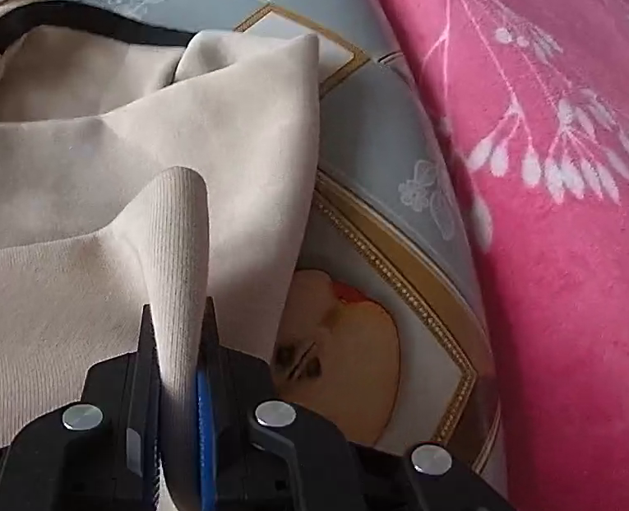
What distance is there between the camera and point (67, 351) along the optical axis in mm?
112

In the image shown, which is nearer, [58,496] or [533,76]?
[58,496]

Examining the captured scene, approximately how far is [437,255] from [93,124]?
14.4 cm

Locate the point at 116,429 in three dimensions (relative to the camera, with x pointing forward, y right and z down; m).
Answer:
(0.075, -0.031, 0.029)

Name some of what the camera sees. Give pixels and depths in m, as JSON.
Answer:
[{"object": "pink flowered blanket", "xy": [591, 187], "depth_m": 0.221}]

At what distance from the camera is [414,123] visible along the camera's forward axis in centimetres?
22.0

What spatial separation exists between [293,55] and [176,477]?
0.516 ft

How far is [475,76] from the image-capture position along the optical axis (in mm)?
260

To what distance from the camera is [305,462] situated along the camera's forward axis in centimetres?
7.2

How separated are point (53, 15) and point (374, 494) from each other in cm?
23.6

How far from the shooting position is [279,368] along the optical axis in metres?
0.15

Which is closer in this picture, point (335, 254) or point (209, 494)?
point (209, 494)

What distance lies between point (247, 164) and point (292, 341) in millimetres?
61

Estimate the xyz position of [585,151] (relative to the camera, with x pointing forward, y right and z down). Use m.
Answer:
(0.234, 0.145, -0.047)

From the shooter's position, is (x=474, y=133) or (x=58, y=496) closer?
(x=58, y=496)

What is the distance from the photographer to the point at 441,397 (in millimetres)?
157

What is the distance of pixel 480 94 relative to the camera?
0.25m

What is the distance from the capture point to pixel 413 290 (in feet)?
0.57
